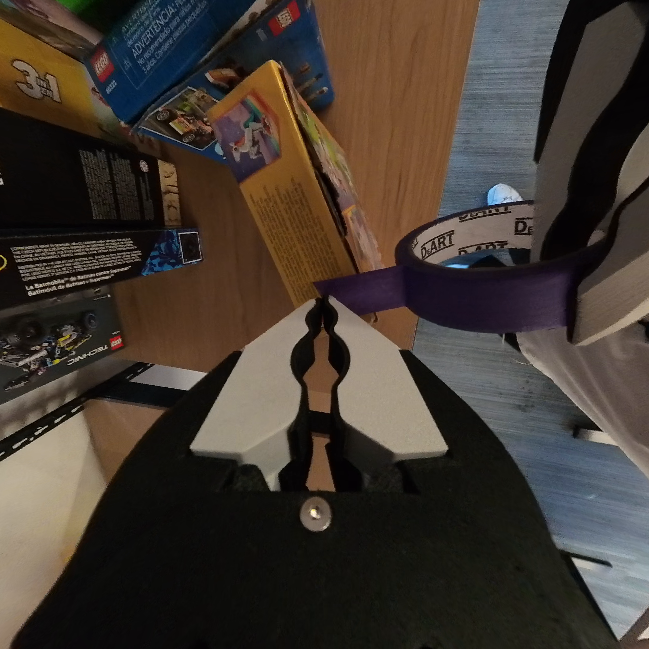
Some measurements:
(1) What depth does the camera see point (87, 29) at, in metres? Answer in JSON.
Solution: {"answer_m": 0.189}
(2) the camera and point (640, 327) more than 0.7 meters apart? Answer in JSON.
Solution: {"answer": false}
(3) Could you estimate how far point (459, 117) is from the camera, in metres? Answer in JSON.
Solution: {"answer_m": 1.199}
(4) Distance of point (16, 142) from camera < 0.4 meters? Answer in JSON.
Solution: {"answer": true}
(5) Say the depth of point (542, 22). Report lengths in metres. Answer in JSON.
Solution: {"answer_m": 1.052}
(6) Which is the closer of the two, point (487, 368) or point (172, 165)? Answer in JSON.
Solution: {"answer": "point (172, 165)"}
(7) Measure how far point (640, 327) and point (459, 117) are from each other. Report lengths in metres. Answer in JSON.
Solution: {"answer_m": 1.300}
